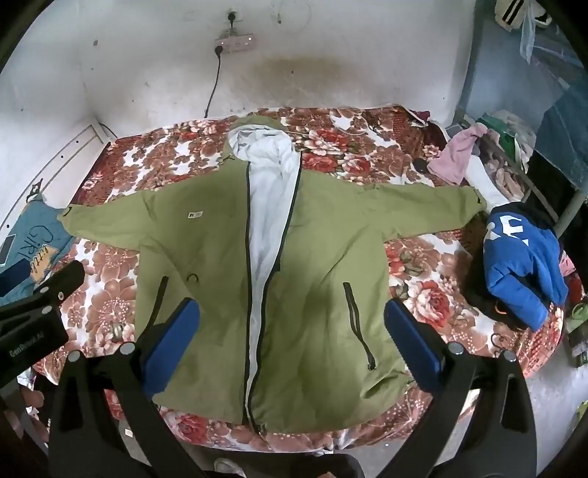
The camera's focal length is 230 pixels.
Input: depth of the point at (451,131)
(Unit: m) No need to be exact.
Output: 0.87
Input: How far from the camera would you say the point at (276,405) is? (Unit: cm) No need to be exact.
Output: 31
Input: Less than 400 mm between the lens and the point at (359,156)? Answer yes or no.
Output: no
